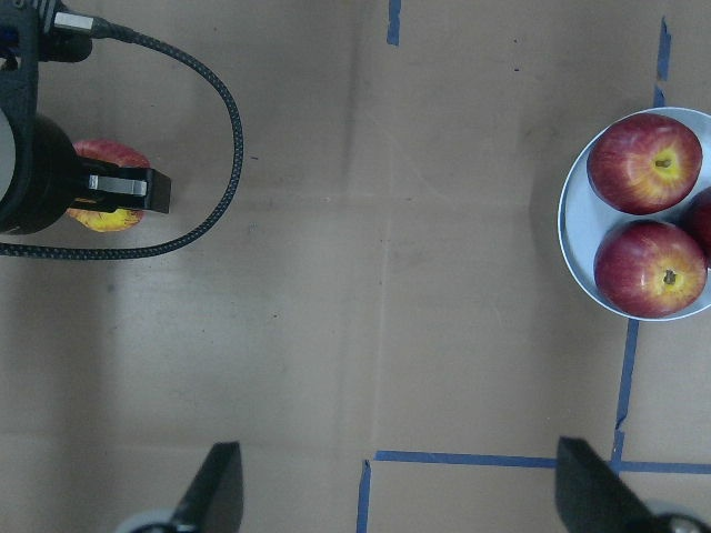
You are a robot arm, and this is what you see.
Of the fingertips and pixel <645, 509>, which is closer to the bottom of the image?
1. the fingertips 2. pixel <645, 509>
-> 2. pixel <645, 509>
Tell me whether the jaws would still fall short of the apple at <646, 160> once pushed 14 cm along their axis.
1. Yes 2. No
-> 1. Yes
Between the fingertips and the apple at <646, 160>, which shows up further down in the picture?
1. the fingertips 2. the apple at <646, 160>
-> 1. the fingertips
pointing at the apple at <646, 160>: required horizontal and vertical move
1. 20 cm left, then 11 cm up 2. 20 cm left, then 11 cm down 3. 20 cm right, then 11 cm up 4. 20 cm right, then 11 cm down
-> 3. 20 cm right, then 11 cm up
